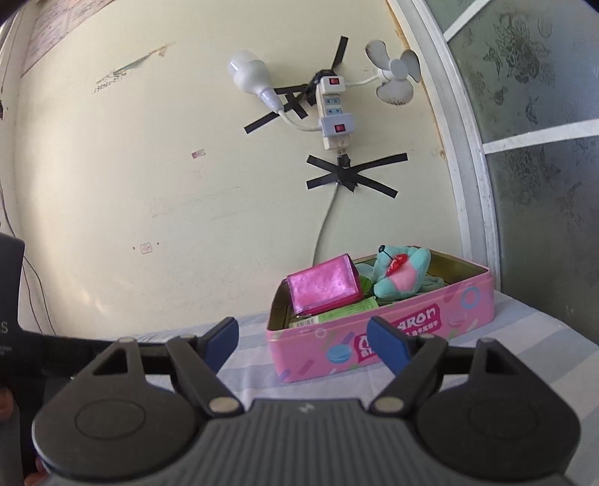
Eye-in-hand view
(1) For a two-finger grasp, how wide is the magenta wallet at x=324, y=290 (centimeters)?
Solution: 6.9 centimeters
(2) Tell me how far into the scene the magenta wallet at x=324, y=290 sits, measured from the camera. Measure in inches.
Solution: 15.2 inches
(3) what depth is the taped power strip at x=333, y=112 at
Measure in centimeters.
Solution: 51.4 centimeters
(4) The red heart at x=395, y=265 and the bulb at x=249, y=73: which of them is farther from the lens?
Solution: the bulb
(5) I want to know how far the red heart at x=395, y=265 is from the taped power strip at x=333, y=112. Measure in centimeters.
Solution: 34.6 centimeters
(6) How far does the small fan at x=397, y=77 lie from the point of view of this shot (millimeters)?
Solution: 395 millimeters
